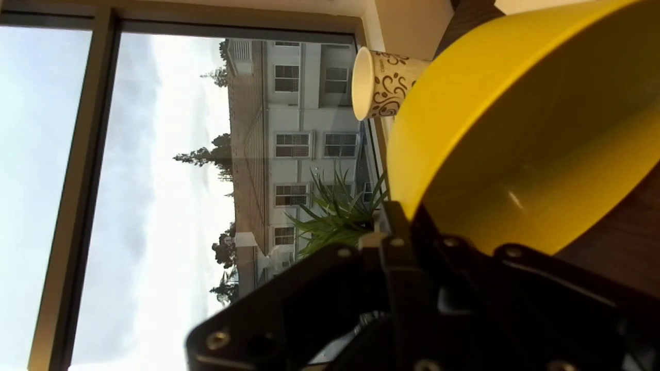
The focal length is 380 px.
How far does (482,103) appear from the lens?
4.75 inches

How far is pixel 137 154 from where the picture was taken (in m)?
1.286

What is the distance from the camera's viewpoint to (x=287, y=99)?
1493 millimetres

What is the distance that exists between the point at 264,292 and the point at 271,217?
127.9 centimetres

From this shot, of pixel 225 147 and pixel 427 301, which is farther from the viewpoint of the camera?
pixel 225 147

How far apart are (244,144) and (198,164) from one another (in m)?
0.180

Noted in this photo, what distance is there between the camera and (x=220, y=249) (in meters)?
1.274

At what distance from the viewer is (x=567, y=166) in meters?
0.235

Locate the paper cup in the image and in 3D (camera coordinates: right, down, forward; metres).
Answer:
(384, 83), at (0.059, -0.119, 0.432)

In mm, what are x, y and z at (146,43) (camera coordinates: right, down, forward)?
(-684, -527, 1386)

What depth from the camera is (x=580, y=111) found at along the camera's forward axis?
0.214 meters

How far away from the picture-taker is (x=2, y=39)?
1274 mm

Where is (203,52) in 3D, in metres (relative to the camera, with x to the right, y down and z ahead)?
(-0.491, -0.510, 1.432)

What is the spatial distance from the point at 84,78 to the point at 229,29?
0.527m

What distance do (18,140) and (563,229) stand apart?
58.92 inches

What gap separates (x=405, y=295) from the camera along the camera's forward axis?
0.093 meters

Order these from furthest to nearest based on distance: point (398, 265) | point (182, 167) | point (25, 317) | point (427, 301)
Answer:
point (182, 167) > point (25, 317) > point (398, 265) > point (427, 301)

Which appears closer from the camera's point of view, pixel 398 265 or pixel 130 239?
pixel 398 265
